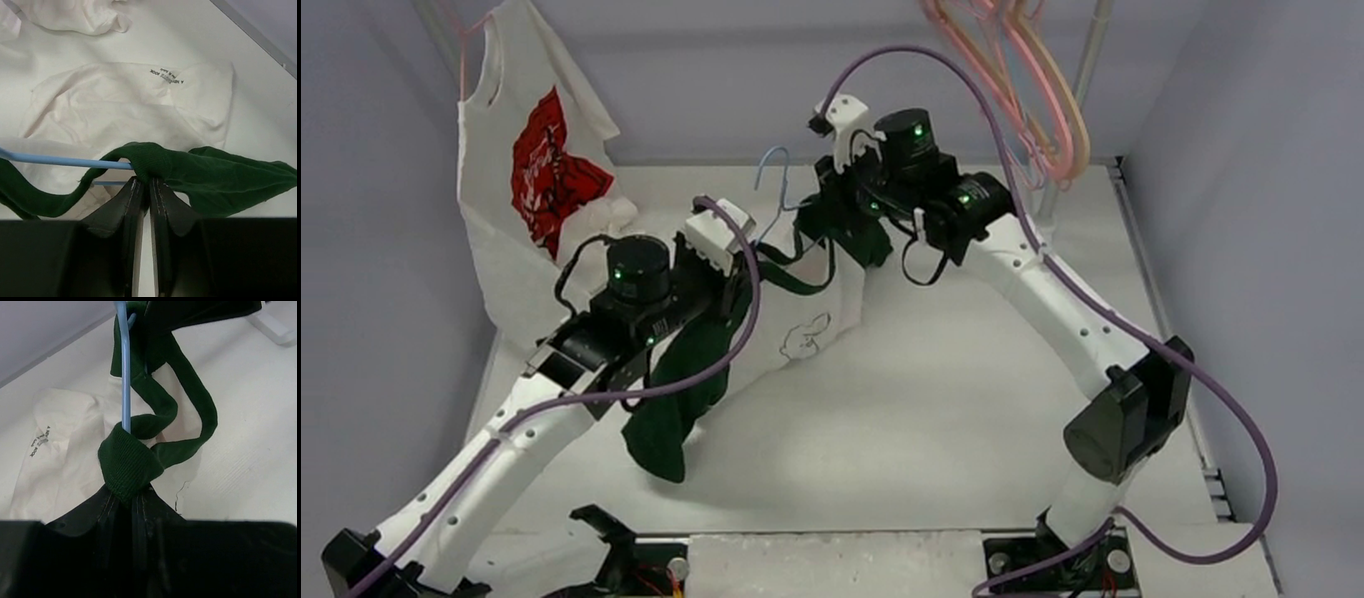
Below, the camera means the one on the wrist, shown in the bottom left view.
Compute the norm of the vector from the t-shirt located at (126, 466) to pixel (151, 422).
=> 51 mm
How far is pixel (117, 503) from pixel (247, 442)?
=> 399 mm
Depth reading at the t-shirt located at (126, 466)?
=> 109 mm
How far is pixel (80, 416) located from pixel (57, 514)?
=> 188 mm
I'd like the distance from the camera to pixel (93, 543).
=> 60 mm
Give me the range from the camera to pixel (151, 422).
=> 152 mm
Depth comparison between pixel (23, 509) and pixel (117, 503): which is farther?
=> pixel (23, 509)
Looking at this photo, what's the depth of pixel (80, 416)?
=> 466 mm
